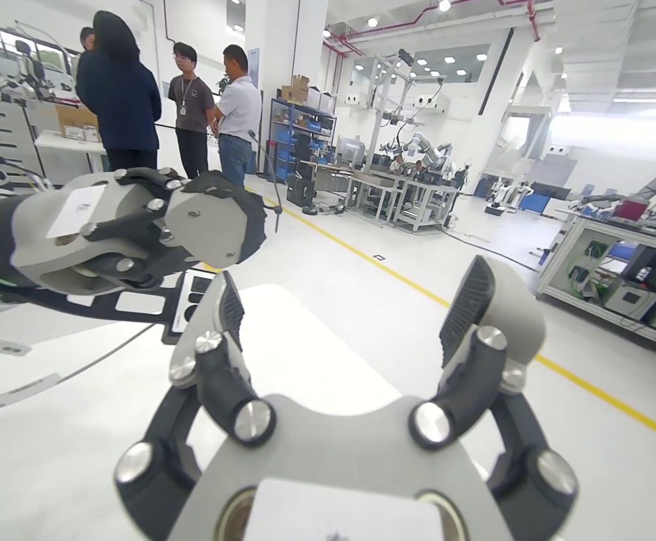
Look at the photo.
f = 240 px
Report the depth value at the surface at [253, 258]. Measure in metres.

2.30 meters

Report the depth value at the surface at [404, 212]. Measure in metres.

4.09 meters

Report the depth value at the surface at [324, 183]. Measure in metres.

4.55 meters

